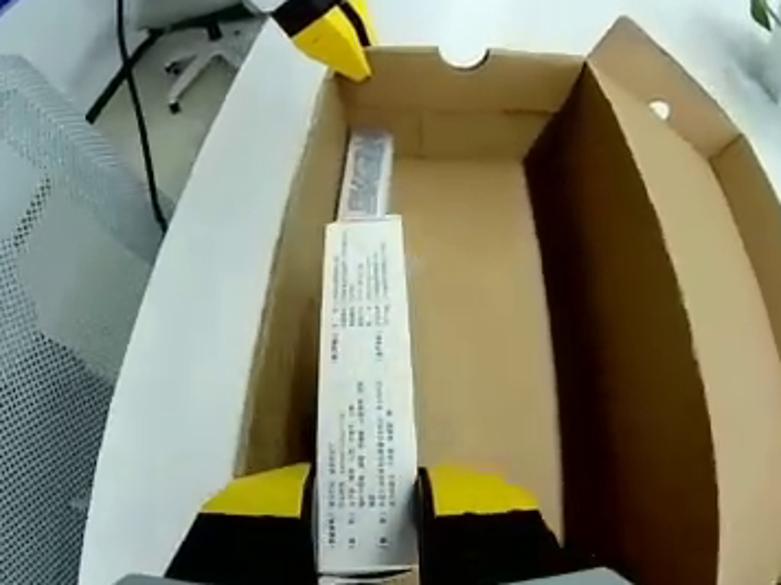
<question>How broad is the carton, in inches?</question>
<answer>1.0</answer>
